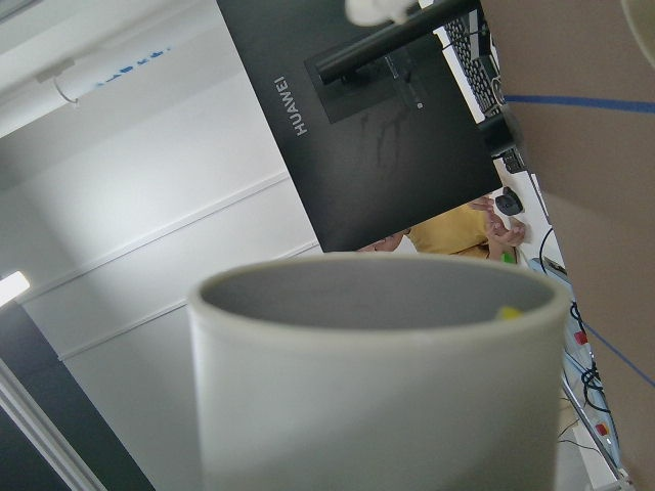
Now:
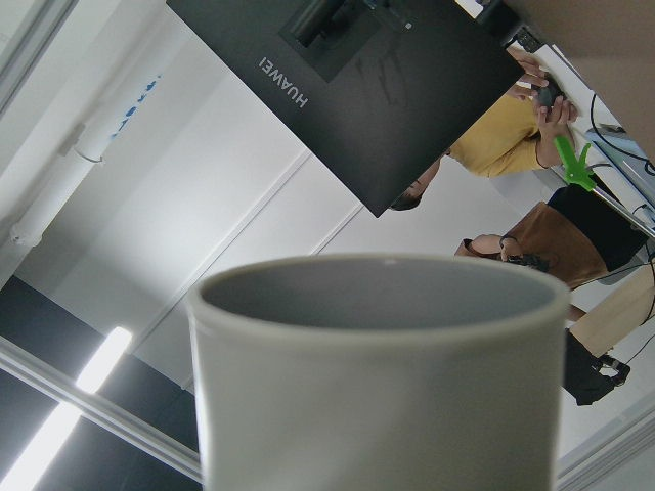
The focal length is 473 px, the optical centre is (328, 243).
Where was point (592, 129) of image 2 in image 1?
[537, 258]
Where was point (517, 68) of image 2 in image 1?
[497, 179]
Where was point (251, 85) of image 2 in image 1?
[260, 96]
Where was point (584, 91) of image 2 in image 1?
[543, 223]
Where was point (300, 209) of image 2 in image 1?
[251, 226]
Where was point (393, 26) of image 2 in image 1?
[406, 100]
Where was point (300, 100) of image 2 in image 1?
[299, 128]
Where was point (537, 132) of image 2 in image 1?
[488, 244]
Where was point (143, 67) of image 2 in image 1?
[157, 34]
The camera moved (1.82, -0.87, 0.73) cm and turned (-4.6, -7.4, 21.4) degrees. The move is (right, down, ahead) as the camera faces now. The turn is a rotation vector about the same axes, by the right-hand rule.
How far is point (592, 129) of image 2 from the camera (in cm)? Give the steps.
Same point in image 1: (537, 258)
Lens distortion: small
Without the rotation = (537, 258) rotated by (4.6, 7.4, -21.4) degrees = (598, 125)
Parallax in x = 598 - 592 = 6 px, too small to triangulate
Estimated depth ≈ 107.6 cm
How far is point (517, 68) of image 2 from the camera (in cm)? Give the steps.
Same point in image 1: (497, 179)
Lens distortion: small
Without the rotation = (497, 179) rotated by (4.6, 7.4, -21.4) degrees = (527, 62)
Parallax in x = 527 - 517 = 10 px
Pixels from centre = 527 - 328 = 199 px
Depth = (focal length * move right - pixels from centre * move ahead) / parallax = (473 * 1.82 - 199 * 0.73) / 10 = (860.86 - 145.27) / 10 = 715.59 / 10 = 71.6 cm
